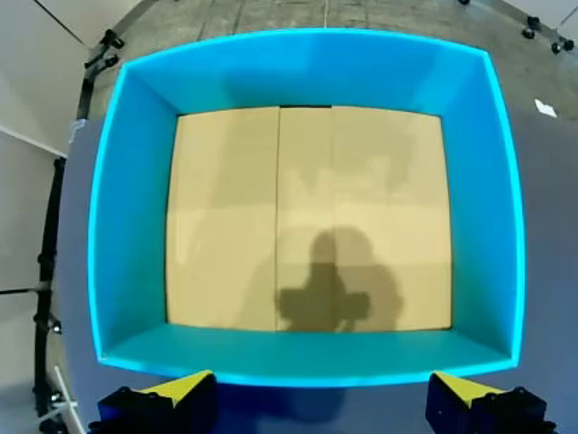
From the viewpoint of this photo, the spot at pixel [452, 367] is 0.179 meters away.
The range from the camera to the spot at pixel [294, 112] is 0.366 meters.
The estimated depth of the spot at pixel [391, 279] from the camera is 0.321 meters.
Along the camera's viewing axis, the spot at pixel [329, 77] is 0.302 meters out.
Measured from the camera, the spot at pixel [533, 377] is 0.274 meters away.
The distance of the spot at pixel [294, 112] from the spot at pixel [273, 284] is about 0.216 meters.
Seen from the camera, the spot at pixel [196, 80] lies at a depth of 0.306 meters.
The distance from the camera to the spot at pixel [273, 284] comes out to 0.336 meters.
